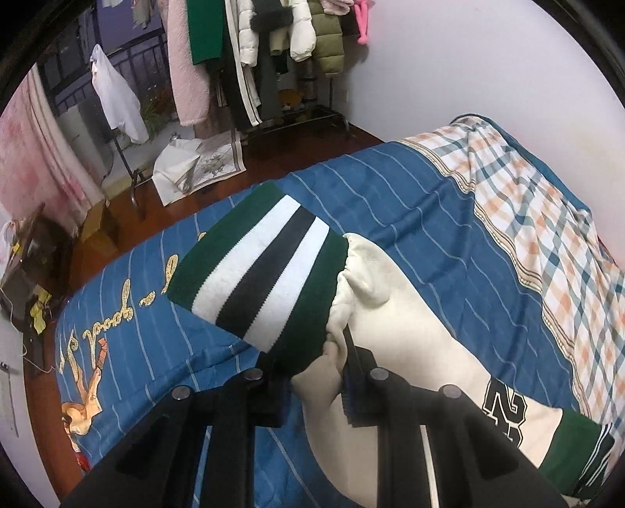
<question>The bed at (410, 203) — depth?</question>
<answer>about 35.8 cm</answer>
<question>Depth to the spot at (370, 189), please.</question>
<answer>about 37.1 cm</answer>
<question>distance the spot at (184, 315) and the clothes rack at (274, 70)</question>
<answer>about 103.2 cm</answer>
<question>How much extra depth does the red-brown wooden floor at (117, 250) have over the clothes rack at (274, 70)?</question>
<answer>about 19.0 cm</answer>
